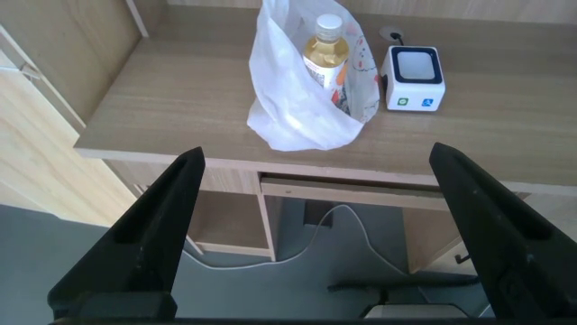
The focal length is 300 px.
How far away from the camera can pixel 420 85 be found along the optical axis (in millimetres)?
510

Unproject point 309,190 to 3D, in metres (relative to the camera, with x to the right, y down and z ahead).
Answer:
(0.045, 0.043, 0.579)

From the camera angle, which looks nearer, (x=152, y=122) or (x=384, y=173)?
(x=384, y=173)

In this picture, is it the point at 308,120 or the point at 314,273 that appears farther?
the point at 314,273

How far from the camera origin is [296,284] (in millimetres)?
1045

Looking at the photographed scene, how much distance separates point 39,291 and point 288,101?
1.172m

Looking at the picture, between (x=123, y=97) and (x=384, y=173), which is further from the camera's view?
(x=123, y=97)

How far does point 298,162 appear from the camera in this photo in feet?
1.588

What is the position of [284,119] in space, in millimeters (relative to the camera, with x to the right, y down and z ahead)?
(-3, -75, 461)

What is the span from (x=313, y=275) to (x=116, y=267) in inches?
41.60

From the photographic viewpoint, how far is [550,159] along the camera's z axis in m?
0.488

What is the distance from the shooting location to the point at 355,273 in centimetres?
106.3

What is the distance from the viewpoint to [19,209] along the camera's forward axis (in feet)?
4.042

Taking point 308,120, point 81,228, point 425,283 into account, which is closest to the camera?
point 308,120

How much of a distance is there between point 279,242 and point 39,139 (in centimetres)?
77.7

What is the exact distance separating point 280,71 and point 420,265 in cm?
80.2

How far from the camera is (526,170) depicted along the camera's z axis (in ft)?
1.562

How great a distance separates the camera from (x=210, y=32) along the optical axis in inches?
27.19

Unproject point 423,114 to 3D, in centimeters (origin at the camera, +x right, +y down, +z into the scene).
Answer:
(24.9, -9.9, 54.6)

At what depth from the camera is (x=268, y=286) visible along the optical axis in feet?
3.425

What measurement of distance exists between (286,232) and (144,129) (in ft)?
2.427

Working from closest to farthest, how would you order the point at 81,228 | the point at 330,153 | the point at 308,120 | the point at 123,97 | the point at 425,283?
the point at 308,120 < the point at 330,153 < the point at 123,97 < the point at 425,283 < the point at 81,228

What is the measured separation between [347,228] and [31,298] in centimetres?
113.6
